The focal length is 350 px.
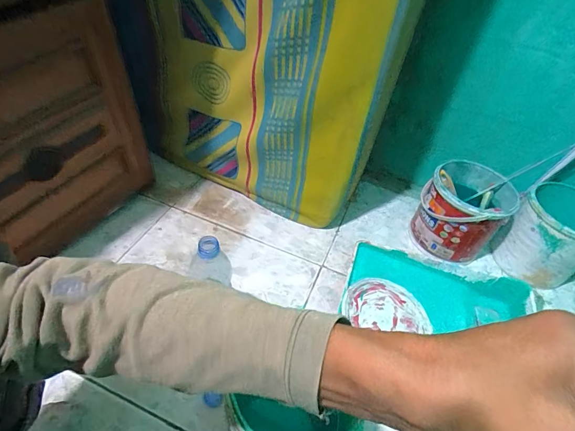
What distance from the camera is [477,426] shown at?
0.468ft

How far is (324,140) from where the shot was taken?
74.5cm

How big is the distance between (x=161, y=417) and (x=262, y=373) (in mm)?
477

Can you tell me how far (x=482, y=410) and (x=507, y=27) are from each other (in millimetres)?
840

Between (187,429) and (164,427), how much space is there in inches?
1.37

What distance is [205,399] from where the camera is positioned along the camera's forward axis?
1.882ft

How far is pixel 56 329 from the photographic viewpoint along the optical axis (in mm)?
225

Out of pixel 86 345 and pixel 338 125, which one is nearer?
pixel 86 345

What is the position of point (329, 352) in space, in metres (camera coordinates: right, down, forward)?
(0.021, 0.067, 0.172)

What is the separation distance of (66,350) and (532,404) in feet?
0.87

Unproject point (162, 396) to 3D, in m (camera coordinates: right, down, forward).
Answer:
(-0.205, 0.298, 0.575)

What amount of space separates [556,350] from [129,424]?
0.59 metres

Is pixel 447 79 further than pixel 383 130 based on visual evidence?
No

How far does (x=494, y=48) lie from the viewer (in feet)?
2.48

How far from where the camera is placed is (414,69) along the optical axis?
2.649ft

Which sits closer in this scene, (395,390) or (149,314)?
(395,390)

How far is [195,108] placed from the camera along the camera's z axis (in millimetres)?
872

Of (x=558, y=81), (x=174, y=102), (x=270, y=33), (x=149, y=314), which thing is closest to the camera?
(x=149, y=314)

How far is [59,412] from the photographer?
0.53 meters

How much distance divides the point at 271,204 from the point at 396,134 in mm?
386

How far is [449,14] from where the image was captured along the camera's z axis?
0.75m

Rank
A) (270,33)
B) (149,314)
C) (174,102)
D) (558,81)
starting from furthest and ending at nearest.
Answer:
1. (174,102)
2. (558,81)
3. (270,33)
4. (149,314)

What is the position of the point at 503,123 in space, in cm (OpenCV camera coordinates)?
(51.5, -21.9, 83.5)
